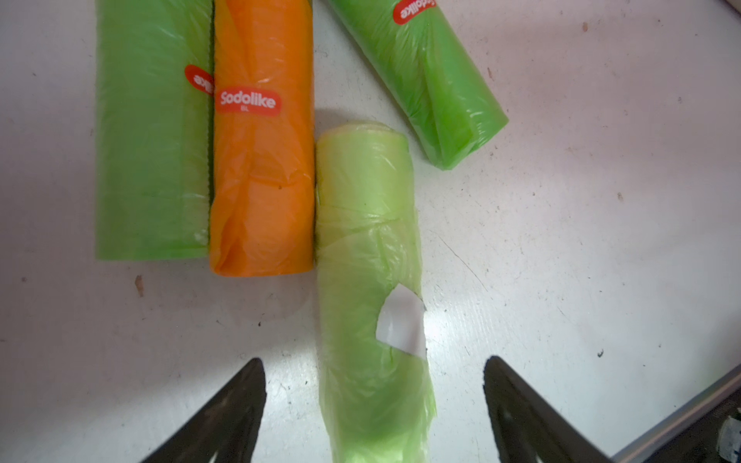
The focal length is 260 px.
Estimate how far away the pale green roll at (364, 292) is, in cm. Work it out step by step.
True size ≈ 4.7 cm
Endpoints: (318, 294), (421, 291)
Size in pixels = √((421 - 318)² + (294 - 291)²) = 103 px
Depth = focal length · true size / size in pixels = 260 · 4.7 / 103 = 11.9 cm
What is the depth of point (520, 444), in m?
0.07
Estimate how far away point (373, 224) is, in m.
0.11
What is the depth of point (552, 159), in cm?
20.0
